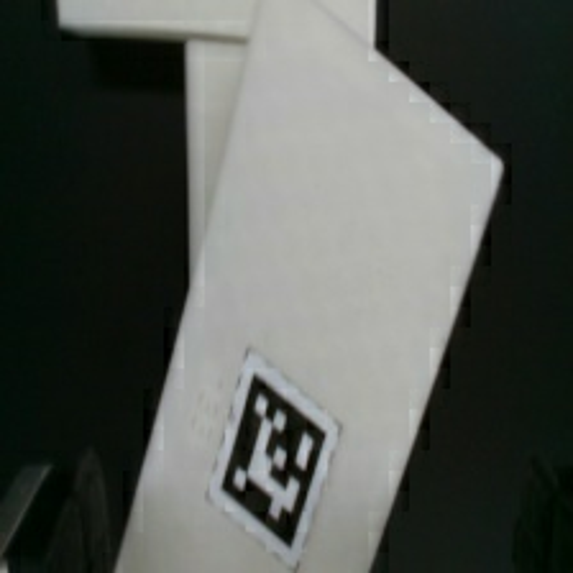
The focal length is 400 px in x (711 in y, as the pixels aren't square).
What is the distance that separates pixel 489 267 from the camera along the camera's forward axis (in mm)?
273

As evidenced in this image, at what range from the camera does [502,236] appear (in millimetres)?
270

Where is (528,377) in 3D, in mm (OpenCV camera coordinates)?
(164, 37, 281)

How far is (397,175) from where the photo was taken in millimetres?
92

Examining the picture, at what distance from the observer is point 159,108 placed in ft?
0.834

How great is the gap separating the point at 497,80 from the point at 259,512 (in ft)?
0.766

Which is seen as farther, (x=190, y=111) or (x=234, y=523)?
(x=190, y=111)

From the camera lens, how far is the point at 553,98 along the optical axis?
0.847 feet

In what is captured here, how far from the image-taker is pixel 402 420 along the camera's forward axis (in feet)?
0.325

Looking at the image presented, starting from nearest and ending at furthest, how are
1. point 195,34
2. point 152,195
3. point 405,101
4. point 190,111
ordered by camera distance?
point 405,101 → point 190,111 → point 195,34 → point 152,195

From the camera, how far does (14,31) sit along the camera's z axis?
247mm

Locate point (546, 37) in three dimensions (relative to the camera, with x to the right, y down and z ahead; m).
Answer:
(0.160, -0.086, 0.253)

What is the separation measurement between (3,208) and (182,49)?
0.425ft

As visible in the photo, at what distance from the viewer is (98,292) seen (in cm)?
26.7

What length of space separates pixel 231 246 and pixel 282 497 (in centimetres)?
3.8

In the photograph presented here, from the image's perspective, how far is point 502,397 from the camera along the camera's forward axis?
11.13 inches

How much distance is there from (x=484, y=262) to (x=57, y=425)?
11.68 inches

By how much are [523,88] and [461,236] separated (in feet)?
0.679

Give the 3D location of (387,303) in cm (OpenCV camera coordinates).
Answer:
(2.3, 0.3, 9.6)

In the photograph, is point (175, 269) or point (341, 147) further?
point (175, 269)

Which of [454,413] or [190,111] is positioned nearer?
[190,111]

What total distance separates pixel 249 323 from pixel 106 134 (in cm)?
19.9

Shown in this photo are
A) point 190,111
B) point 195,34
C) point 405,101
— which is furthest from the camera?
point 195,34
